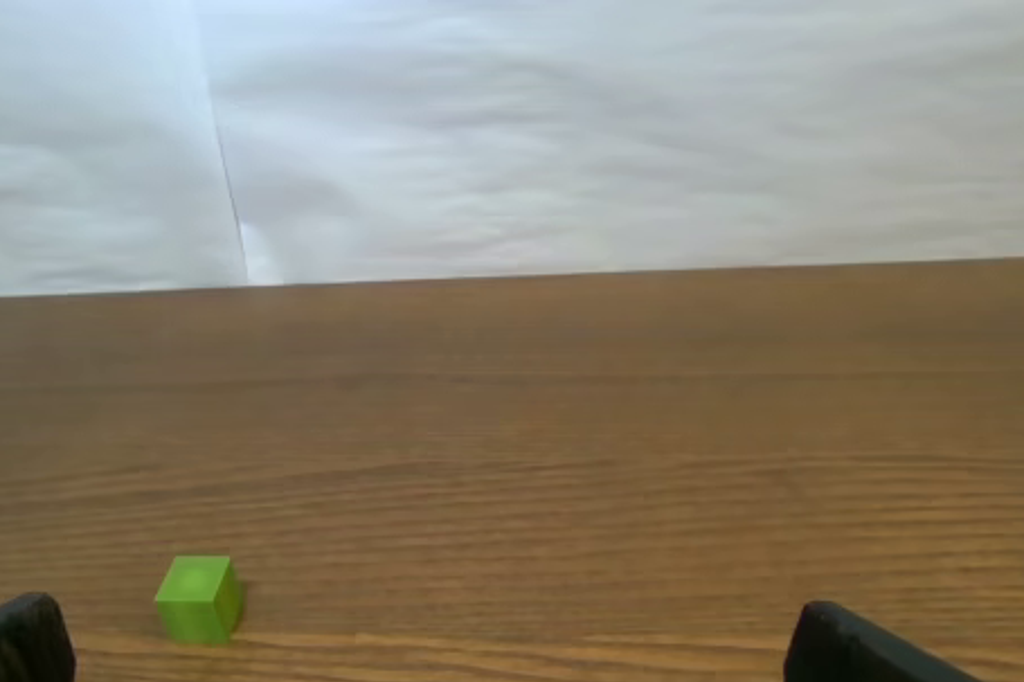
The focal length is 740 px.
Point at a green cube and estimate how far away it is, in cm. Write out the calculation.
Position in the image: (199, 595)
Endpoints: (199, 557), (199, 642)
Size in the image = 642 − 557 = 85 px
Real size ≈ 3.6 cm
Distance = focal length × real size ÷ size in the image = 740 × 3.6 ÷ 85 = 31.3 cm
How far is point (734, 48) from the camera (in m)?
0.52
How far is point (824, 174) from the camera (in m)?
0.56
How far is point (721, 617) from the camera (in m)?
0.31
